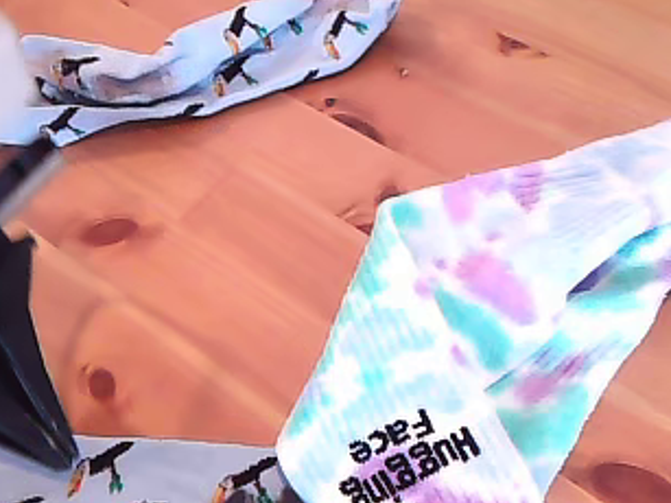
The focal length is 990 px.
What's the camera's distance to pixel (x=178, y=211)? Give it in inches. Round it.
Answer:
Approximately 18 in.
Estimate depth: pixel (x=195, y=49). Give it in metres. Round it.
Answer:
The depth is 0.49 m.
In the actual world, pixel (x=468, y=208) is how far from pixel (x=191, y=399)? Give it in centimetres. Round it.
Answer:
My estimate is 14 cm.
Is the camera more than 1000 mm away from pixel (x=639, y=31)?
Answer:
no
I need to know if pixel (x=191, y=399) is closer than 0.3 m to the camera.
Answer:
no
